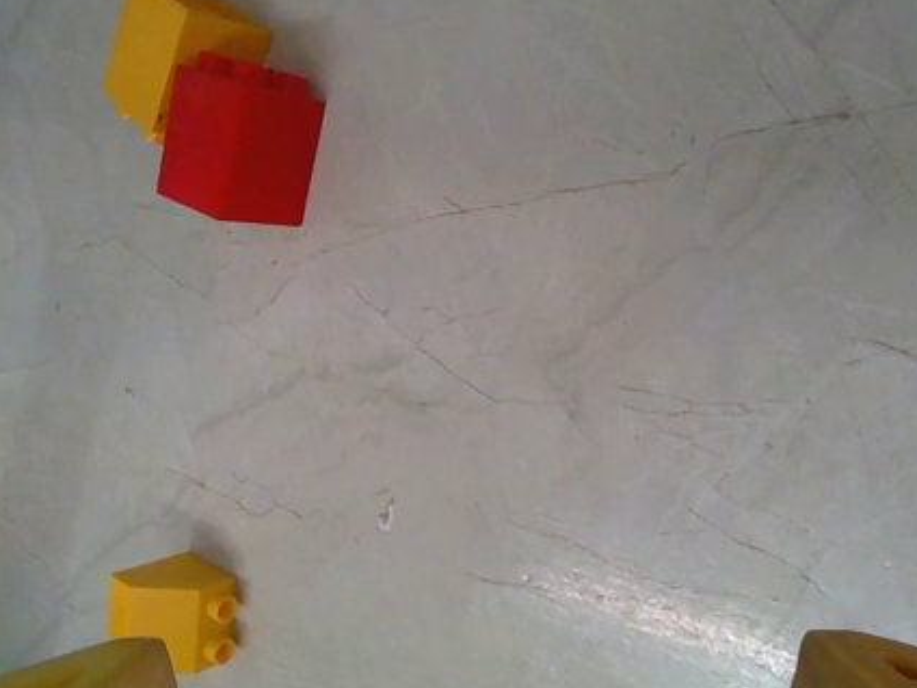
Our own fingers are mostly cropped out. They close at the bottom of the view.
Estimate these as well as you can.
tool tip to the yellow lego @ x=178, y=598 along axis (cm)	15
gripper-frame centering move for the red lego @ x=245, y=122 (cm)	left 6 / up 3
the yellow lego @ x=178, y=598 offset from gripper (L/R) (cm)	left 10
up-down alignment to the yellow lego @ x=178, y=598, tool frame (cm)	down 12
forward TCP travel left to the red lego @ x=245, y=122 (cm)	17
